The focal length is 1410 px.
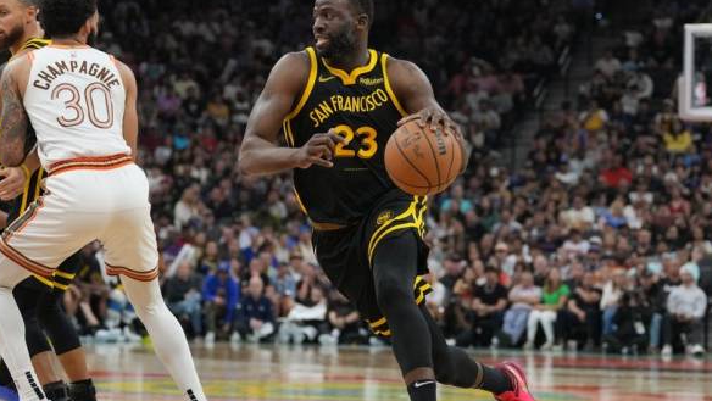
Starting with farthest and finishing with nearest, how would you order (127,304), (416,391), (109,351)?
1. (127,304)
2. (109,351)
3. (416,391)

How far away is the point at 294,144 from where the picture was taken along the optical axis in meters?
6.36

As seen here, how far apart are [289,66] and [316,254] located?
34.1 inches

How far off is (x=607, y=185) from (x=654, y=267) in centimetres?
282

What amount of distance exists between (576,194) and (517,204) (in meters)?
0.86

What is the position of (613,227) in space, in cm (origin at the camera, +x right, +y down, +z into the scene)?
(362, 38, 1985)

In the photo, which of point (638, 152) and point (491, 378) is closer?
point (491, 378)

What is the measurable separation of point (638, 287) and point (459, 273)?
2.48 metres

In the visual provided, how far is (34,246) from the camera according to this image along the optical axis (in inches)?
235

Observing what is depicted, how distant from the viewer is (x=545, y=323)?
18.0 meters

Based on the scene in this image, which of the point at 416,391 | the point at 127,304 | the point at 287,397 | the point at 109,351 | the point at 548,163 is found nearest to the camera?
the point at 416,391

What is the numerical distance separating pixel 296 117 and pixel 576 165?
16320 millimetres

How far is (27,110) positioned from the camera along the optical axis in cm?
603

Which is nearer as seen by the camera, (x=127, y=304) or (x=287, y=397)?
(x=287, y=397)

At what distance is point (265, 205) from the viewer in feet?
72.3

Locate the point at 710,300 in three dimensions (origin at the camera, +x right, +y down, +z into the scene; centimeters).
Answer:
(459, 130, 1834)

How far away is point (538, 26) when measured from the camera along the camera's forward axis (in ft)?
88.7

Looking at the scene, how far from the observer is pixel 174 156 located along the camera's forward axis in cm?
2302

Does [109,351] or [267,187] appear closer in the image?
[109,351]

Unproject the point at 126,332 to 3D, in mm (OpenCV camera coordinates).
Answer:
(-3040, 1742, 18601)

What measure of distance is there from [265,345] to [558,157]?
268 inches

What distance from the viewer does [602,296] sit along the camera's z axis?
18.1 meters

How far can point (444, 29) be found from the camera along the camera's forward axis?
27.6 m
